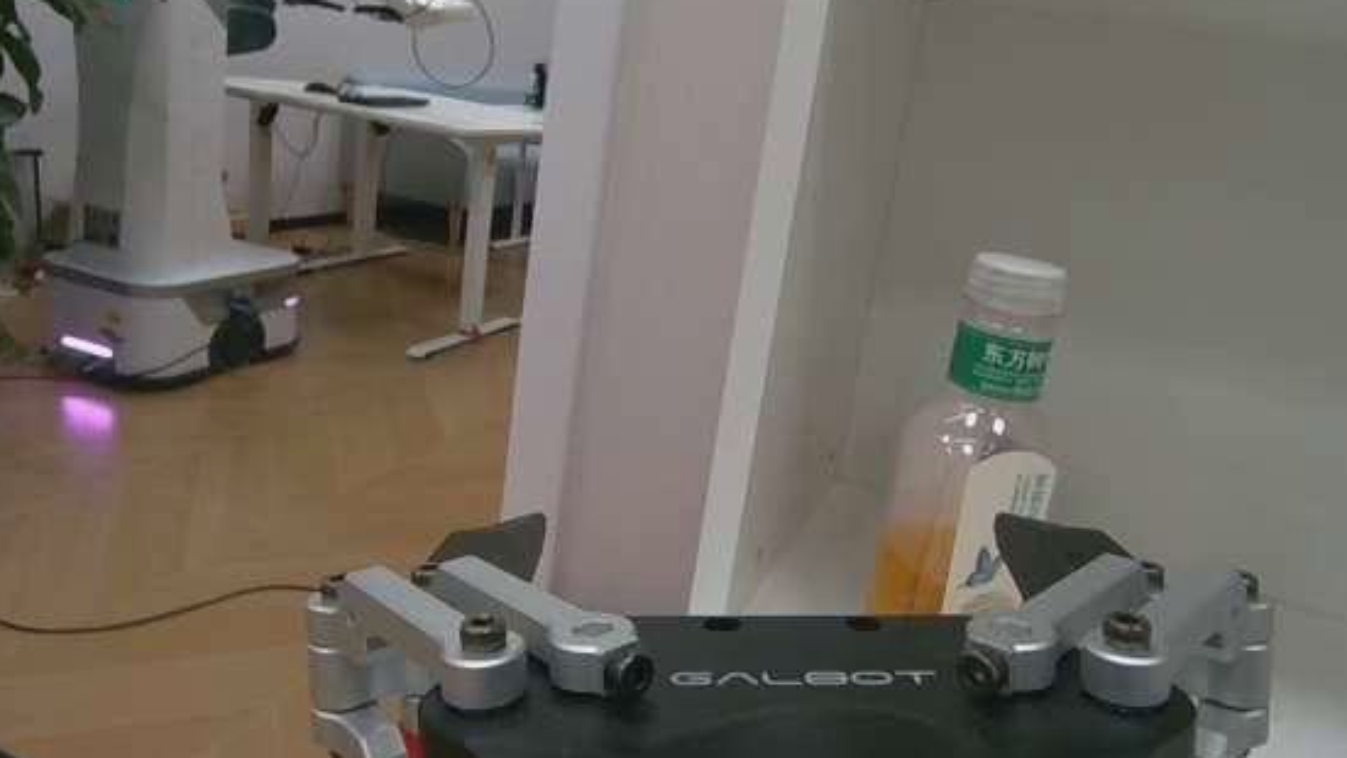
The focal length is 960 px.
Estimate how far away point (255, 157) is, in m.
3.391
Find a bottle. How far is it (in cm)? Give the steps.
Location: (971, 463)
Endpoints: (904, 424), (1045, 456)
Size in pixels = √((1045 − 904)² + (456 − 424)²) = 145 px
Physical size ≈ 6.1 cm
Distance from the camera = focal length × physical size ÷ size in pixels = 960 × 6.1 ÷ 145 = 40.4 cm
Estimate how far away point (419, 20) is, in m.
2.745
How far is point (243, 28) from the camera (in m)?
2.552
